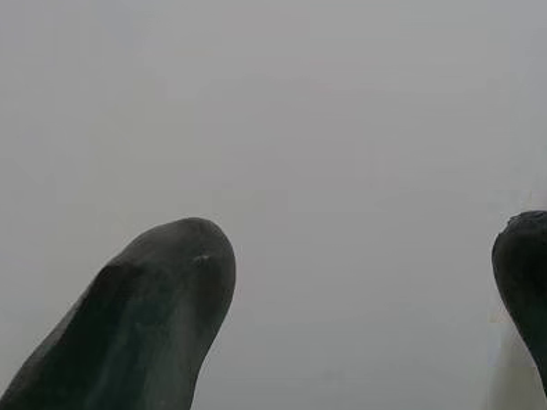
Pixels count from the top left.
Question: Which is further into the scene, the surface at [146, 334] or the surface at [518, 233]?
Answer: surface at [518, 233]

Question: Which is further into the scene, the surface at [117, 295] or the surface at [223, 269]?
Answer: surface at [223, 269]

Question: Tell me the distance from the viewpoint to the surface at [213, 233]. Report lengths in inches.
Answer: 3.8

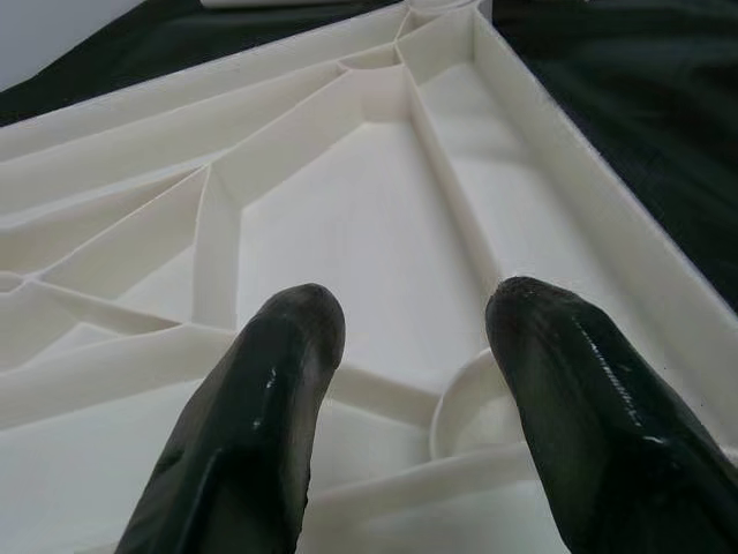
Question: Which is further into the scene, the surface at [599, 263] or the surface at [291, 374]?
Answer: surface at [599, 263]

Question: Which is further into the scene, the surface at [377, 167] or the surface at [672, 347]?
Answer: surface at [377, 167]

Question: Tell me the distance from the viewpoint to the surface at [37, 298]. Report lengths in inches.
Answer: 6.9

